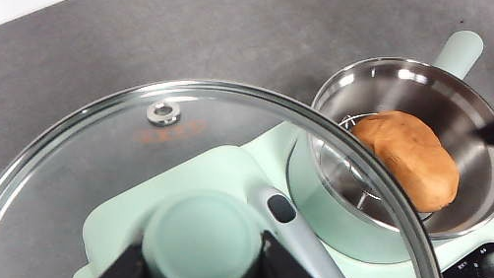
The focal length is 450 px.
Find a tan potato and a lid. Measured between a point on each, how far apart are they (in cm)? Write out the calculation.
Tan potato: pixel (398, 136), depth ≈ 35.7 cm
Lid: pixel (206, 155), depth ≈ 40.2 cm
Difference across the image ≈ 15.3 cm
Depth difference = 40.2 - 35.7 = 4.5 cm
Total distance = √(difference across the image² + depth difference²) = √(15.3² + 4.5²) = 15.9 cm
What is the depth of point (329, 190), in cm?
32.8
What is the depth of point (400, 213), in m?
0.160
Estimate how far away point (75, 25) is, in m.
0.572
